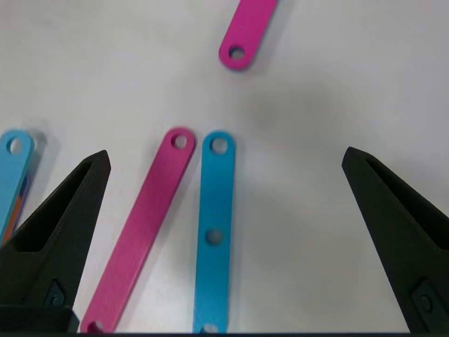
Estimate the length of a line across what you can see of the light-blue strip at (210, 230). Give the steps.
Actual size ≈ 1.8 cm
Endpoints: (197, 230), (231, 232)
Size in the image = √((231 − 197)² + (232 − 230)²) = 34 px
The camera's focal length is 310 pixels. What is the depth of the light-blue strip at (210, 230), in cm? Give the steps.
Distance = focal length × actual size / size in the image = 310 × 1.8 / 34 = 16.4 cm
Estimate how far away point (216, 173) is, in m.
0.17
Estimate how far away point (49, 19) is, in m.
0.20
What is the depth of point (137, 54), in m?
0.19
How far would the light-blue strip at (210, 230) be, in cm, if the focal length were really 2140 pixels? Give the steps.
Distance = focal length × actual size / size in the image = 2140 × 1.8 / 34 = 113.3 cm
